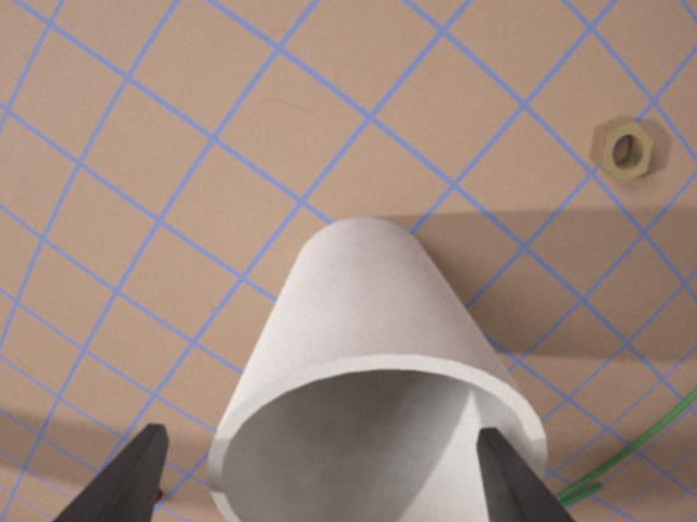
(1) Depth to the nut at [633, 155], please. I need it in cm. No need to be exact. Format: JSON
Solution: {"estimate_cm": 16}
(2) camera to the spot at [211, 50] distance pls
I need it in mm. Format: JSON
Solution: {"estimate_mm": 150}
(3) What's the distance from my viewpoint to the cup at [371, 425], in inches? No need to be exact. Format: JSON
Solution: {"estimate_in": 6}
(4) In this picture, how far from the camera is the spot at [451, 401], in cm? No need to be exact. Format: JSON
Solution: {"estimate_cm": 14}
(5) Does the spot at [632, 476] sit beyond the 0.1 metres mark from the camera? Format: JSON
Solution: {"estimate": true}
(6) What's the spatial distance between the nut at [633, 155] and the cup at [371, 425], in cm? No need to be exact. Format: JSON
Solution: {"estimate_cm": 13}
